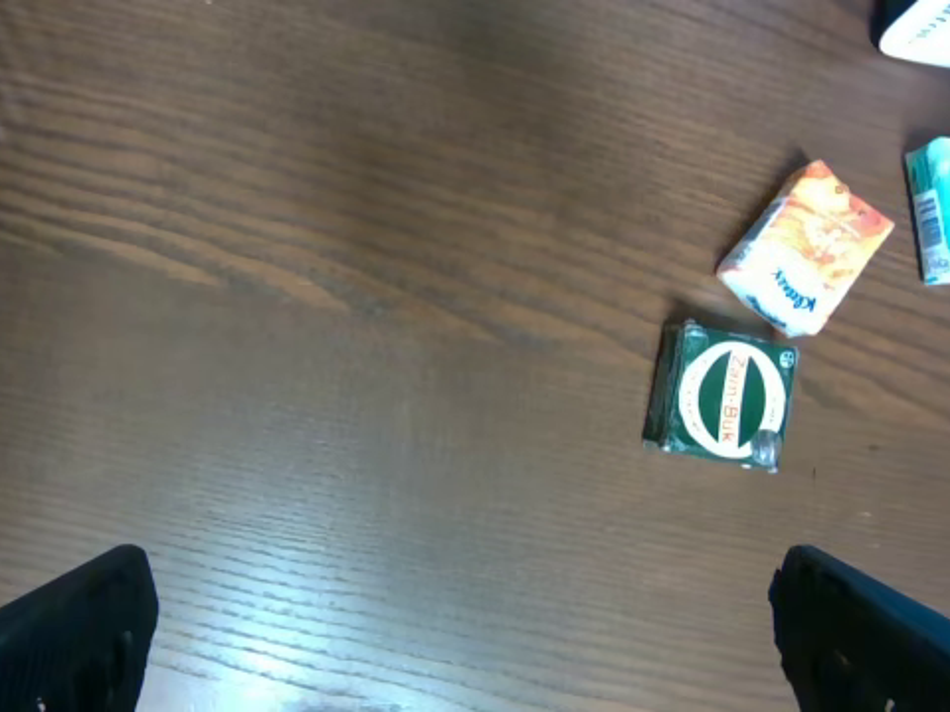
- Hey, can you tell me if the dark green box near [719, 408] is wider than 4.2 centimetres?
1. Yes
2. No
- 1. Yes
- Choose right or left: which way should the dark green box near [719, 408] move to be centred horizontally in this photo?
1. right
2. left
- 2. left
